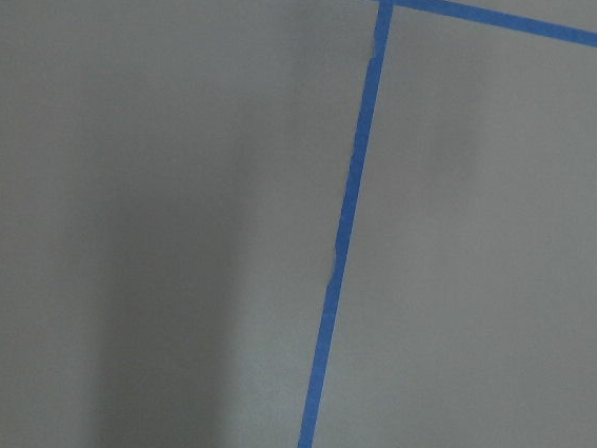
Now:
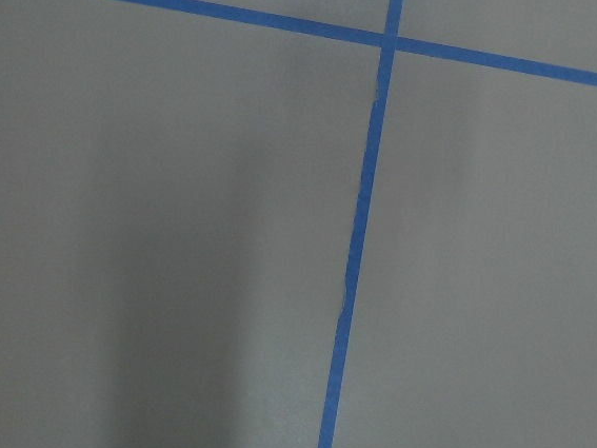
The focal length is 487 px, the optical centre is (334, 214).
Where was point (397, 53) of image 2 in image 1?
[396, 8]
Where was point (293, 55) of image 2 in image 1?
[286, 7]
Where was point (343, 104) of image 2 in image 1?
[338, 62]
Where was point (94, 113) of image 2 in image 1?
[75, 64]
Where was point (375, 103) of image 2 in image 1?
[371, 61]
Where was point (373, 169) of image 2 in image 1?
[367, 130]
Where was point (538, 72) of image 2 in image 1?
[544, 32]
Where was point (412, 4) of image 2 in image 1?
out of view
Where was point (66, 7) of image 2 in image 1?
out of view
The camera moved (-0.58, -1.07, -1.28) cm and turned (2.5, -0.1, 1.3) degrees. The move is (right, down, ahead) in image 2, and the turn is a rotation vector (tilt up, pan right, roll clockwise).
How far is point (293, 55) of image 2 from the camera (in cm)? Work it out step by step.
In image 1: (286, 7)
Lens distortion: small
With the camera's turn undone = (286, 7) rotated by (-2.5, 0.1, -1.3) degrees = (283, 33)
Disparity in y = 33 − 55 = -22 px
Pixels from centre = 33 − 214 = -181 px
Depth = (focal length × move down − pixels from centre × move ahead) / disparity = (487 × (-1.07) − (-181) × (-1.28)) / (-22) = (-521.09 − 231.68) / (-22) = -752.77 / (-22) = 34.2 cm
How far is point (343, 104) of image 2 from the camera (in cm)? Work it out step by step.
In image 1: (338, 62)
Lens distortion: small
With the camera's turn undone = (338, 62) rotated by (-2.5, 0.1, -1.3) degrees = (336, 85)
Disparity in y = 85 − 104 = -19 px
Pixels from centre = 85 − 214 = -129 px
Depth = (focal length × move down − pixels from centre × move ahead) / disparity = (487 × (-1.07) − (-129) × (-1.28)) / (-19) = (-521.09 − 165.12) / (-19) = -686.21 / (-19) = 36.1 cm
